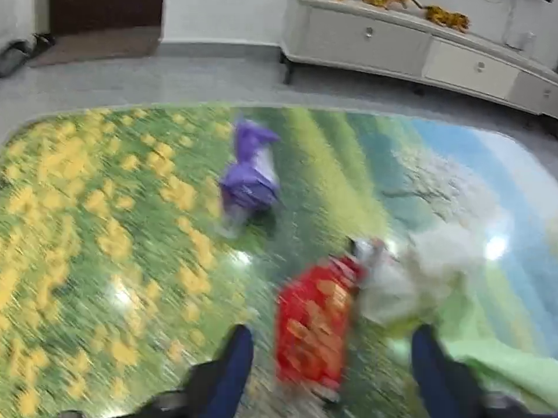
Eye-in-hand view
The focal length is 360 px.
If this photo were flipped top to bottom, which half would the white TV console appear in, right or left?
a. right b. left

a

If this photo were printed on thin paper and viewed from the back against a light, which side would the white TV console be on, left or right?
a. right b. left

b

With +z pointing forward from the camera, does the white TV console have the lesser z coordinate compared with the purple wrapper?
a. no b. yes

a

